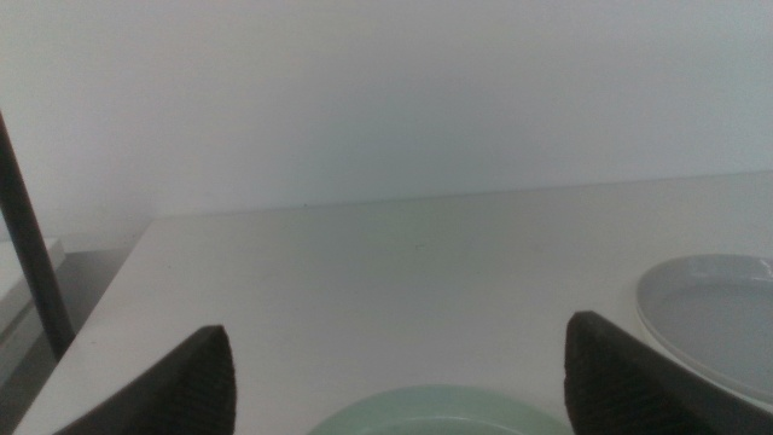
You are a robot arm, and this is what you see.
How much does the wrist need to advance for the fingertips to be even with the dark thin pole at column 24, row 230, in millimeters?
253 mm.

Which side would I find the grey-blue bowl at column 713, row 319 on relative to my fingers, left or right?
Right.

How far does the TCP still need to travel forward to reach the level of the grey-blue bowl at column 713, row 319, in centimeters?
26.8 cm.

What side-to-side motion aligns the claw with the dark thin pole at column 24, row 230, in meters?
Left: 0.255 m.

